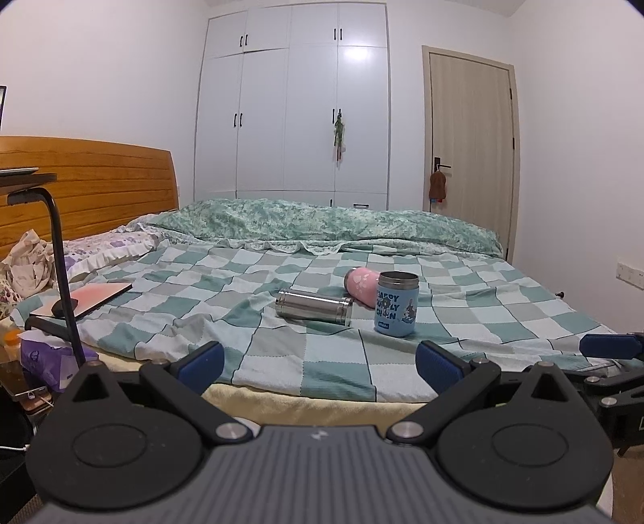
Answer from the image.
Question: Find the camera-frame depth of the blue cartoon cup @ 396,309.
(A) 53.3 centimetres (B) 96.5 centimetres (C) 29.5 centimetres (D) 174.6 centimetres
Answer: A

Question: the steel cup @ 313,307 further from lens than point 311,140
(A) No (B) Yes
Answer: A

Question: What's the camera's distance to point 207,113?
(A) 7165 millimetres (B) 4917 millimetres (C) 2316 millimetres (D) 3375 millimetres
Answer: C

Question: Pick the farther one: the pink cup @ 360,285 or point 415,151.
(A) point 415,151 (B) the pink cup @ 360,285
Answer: A

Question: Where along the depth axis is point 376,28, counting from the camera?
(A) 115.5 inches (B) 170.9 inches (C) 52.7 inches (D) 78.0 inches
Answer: D

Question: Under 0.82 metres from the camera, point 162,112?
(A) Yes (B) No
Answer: B

